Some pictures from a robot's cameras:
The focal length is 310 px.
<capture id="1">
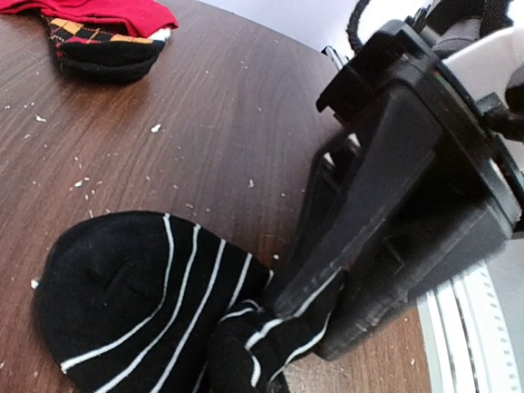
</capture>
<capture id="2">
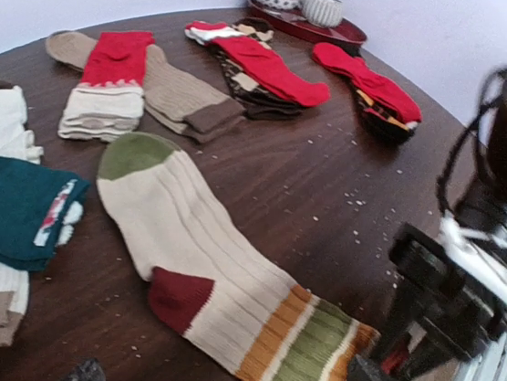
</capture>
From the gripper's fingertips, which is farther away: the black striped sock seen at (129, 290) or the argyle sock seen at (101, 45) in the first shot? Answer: argyle sock
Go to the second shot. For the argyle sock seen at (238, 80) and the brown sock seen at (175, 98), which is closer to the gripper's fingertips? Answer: brown sock
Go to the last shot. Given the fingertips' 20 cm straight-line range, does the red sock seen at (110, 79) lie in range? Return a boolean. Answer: false
